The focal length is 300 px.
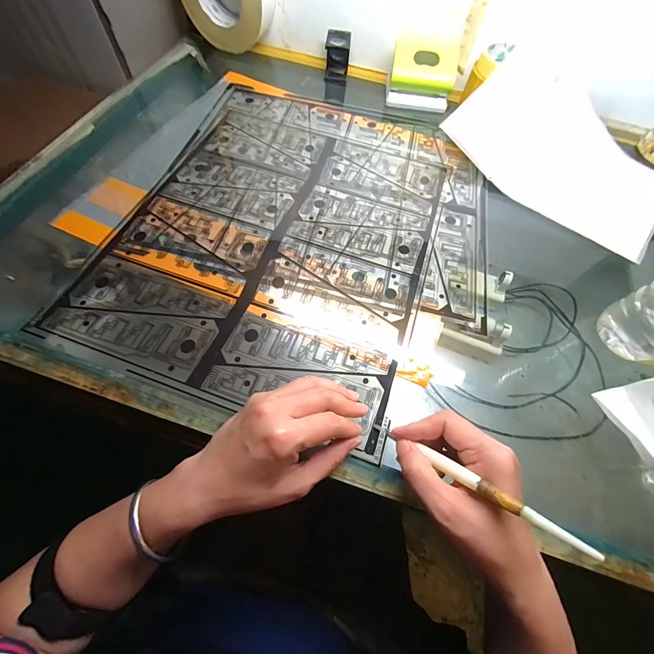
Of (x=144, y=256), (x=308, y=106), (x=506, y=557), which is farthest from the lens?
(x=308, y=106)

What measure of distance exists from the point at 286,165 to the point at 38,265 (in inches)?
16.78

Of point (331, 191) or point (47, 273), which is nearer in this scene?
point (331, 191)

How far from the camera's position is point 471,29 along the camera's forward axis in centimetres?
46.2

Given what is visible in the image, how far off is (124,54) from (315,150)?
2.207ft

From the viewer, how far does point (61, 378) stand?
0.879ft

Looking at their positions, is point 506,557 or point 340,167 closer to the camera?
point 506,557

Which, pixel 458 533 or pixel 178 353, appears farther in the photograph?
pixel 178 353

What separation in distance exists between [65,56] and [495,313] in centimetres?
124.3

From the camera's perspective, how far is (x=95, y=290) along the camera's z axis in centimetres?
30.5

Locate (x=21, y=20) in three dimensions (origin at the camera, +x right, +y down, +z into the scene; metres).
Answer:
(-0.761, -0.763, 0.752)

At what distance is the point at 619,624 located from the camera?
1016 mm

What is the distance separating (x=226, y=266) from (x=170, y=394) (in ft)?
0.468

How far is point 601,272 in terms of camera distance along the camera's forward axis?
495mm

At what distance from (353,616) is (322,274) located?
0.388 meters

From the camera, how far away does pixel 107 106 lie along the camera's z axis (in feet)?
1.478

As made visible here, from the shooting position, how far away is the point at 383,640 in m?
0.323

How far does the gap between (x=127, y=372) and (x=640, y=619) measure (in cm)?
172.6

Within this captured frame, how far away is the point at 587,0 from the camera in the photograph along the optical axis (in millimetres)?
446

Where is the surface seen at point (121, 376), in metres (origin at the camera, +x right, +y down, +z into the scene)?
(-0.187, 0.045, 0.276)

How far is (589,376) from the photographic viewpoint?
47.3cm

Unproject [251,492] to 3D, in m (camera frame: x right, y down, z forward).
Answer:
(-0.051, 0.113, 0.205)

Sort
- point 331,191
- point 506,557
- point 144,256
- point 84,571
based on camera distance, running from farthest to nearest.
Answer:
1. point 331,191
2. point 144,256
3. point 84,571
4. point 506,557
